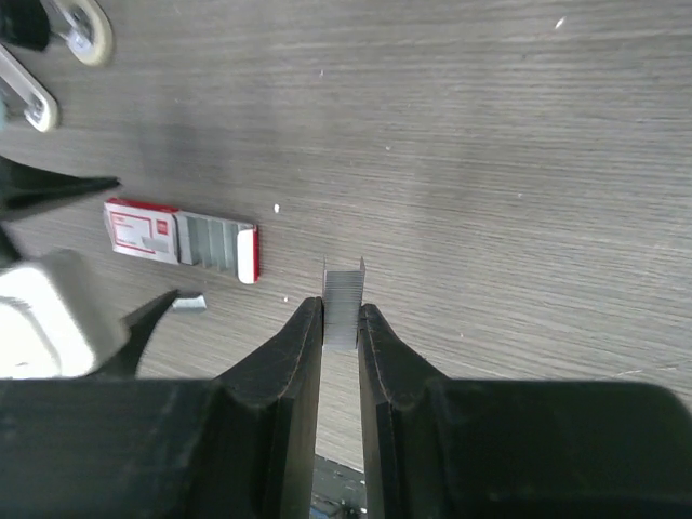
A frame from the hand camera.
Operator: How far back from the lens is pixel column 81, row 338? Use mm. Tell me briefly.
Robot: I'd say 138 millimetres.
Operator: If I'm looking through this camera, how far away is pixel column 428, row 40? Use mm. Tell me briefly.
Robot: Somewhere near 197 millimetres.
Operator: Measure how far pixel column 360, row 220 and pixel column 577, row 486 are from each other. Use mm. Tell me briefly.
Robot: roughly 216 millimetres
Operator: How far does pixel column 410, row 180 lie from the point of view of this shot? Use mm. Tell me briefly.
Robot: 223 millimetres.
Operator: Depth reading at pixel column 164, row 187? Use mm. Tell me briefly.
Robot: The camera is 298 millimetres from pixel column 164, row 187.
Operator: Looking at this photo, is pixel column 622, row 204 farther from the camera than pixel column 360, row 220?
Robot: no
